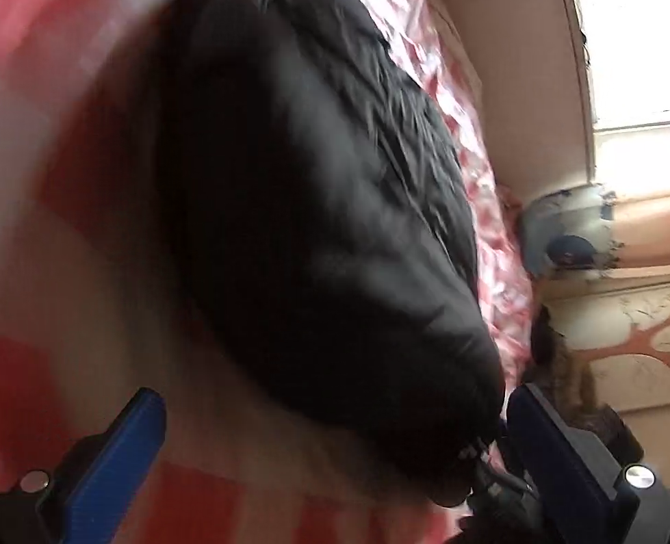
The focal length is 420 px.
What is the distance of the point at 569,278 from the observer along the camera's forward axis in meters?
1.710

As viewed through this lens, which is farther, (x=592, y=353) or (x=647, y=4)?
(x=592, y=353)

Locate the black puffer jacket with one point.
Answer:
[328, 200]

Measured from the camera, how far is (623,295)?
68.28 inches

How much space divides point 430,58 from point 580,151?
0.842 metres

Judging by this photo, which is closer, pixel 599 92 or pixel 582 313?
pixel 599 92

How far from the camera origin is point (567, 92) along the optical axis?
3.636ft

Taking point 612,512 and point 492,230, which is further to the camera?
point 492,230

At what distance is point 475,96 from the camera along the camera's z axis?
107.0cm

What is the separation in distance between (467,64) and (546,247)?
79.7cm

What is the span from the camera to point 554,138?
49.36 inches

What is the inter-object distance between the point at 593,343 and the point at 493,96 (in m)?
1.275

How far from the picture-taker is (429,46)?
0.760 metres

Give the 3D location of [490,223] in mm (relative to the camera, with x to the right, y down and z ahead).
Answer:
(417, -131, 1077)

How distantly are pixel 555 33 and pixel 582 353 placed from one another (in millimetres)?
1422

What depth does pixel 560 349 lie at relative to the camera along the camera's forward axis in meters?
1.451

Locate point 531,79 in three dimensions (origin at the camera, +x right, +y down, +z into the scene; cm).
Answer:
(60.8, -59.9, 110.8)

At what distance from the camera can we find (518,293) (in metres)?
1.203
